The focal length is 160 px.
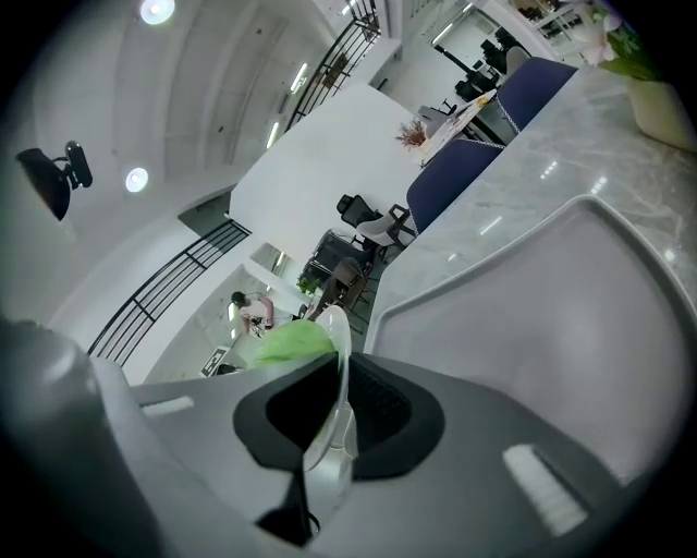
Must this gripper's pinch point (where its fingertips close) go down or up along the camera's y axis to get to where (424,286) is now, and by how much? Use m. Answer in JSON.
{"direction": "up", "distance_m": 0.030}

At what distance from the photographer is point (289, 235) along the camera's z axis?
376.0 cm

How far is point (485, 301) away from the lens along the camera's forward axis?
0.556ft

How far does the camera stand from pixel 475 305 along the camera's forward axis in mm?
180

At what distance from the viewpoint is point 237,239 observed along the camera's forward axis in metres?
3.967

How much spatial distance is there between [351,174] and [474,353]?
117.81 inches

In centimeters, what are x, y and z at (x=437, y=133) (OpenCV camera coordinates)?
(70.4, -108.7, 93.6)

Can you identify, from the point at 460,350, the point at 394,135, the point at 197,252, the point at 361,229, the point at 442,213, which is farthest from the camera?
the point at 197,252

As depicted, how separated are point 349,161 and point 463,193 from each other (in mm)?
2659

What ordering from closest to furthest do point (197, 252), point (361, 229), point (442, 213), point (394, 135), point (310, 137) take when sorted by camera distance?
point (442, 213) → point (361, 229) → point (394, 135) → point (310, 137) → point (197, 252)

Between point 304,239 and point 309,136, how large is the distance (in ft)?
6.892

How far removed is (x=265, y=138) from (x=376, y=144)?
622.1 centimetres

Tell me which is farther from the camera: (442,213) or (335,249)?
(335,249)

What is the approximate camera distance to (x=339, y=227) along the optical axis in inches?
127.60

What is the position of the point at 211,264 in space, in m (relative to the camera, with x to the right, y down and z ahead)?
(-3.028, -0.245, 3.144)

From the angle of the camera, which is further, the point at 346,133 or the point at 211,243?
the point at 211,243

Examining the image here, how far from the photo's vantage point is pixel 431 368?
0.606ft

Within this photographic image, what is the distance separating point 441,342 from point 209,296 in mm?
3872

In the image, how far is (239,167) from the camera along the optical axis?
5208mm

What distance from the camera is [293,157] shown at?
101.89 inches

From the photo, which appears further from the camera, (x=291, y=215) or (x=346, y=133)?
(x=291, y=215)

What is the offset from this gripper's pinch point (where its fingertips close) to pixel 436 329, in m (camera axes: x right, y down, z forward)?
(0.140, 0.027, 0.111)

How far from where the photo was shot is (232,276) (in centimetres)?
332.3

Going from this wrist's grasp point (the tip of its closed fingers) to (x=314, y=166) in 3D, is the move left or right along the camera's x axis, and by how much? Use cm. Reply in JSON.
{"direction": "left", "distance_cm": 55.0}

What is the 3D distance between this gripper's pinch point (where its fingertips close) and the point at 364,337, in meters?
1.936

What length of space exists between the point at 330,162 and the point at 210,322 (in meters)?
4.861

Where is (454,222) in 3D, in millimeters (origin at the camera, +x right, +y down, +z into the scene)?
(256, -123, 337)
